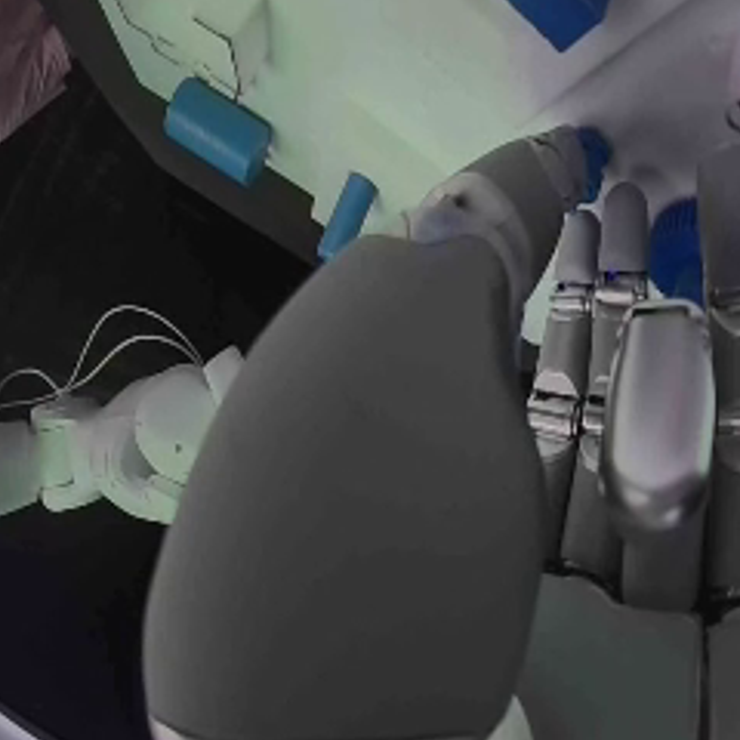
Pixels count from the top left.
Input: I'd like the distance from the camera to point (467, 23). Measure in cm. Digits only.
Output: 8.6
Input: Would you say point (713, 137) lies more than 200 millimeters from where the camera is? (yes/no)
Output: no
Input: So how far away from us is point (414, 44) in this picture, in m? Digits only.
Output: 0.102
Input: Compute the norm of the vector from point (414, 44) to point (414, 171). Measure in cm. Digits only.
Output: 6.8
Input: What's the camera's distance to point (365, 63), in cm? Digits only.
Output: 13.4
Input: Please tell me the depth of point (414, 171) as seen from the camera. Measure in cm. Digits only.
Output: 16.9
